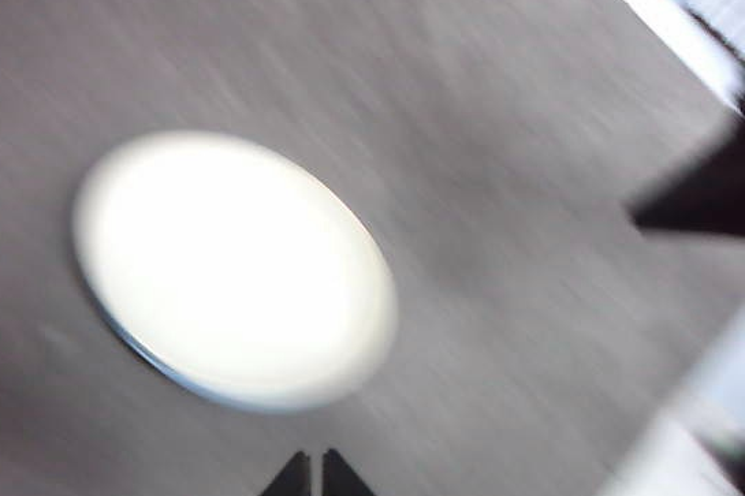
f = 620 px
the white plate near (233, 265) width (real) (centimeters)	25.0
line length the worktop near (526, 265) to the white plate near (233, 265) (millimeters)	277
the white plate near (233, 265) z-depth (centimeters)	44.3
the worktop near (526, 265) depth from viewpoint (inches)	22.1
